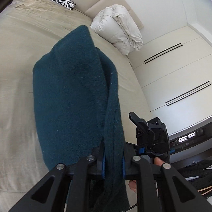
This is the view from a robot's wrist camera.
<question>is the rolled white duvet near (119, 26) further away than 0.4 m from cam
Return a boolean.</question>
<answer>true</answer>
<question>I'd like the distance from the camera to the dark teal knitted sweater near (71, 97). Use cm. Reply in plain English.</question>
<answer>In camera coordinates, the dark teal knitted sweater near (71, 97) has a depth of 13.4 cm.</answer>
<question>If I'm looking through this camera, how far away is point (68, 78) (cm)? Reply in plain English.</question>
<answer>From where the picture was taken, point (68, 78) is about 13.6 cm away.</answer>
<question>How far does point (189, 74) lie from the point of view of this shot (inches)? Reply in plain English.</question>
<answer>In camera coordinates, point (189, 74) has a depth of 40.3 in.</answer>
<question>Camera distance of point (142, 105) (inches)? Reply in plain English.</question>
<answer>Point (142, 105) appears at a camera distance of 28.9 in.</answer>
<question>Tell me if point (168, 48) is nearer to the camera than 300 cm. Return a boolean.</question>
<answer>true</answer>
